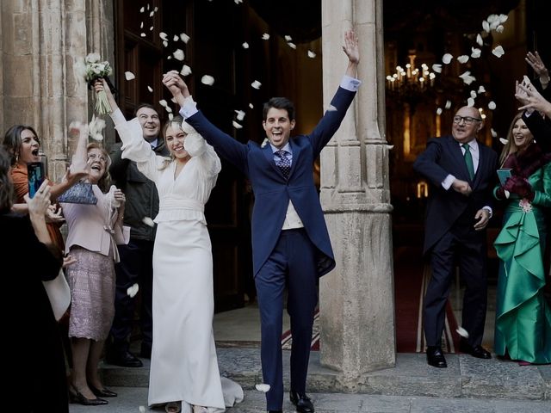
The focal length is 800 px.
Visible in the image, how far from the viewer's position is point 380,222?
602 cm

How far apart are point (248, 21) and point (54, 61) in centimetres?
372

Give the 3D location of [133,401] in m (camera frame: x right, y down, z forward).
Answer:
(-1.03, 1.41, 5.75)

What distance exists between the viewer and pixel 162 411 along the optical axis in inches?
217

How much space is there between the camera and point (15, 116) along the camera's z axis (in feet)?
21.4

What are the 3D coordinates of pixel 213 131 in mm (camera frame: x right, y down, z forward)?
(-391, -479, 5066)

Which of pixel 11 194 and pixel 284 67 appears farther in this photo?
pixel 284 67

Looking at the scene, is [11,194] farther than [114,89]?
No

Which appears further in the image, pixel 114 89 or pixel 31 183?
pixel 114 89

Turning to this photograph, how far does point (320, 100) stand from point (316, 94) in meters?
0.29

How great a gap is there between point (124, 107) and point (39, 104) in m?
0.77

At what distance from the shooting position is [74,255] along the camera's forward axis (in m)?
5.63

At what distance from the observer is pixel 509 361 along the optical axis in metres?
6.16

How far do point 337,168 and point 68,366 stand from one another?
2569 mm

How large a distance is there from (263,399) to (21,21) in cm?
363

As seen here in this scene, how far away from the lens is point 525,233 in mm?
6191

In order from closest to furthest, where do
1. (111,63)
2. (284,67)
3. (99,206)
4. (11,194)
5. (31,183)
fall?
(11,194)
(31,183)
(99,206)
(111,63)
(284,67)

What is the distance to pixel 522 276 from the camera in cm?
616

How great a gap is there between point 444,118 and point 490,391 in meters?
15.1

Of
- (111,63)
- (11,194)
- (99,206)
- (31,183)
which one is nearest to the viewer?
(11,194)

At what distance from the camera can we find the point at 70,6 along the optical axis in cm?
655

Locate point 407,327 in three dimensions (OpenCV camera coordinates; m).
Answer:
(1.34, 1.23, 8.10)

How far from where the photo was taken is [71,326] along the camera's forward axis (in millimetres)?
5559
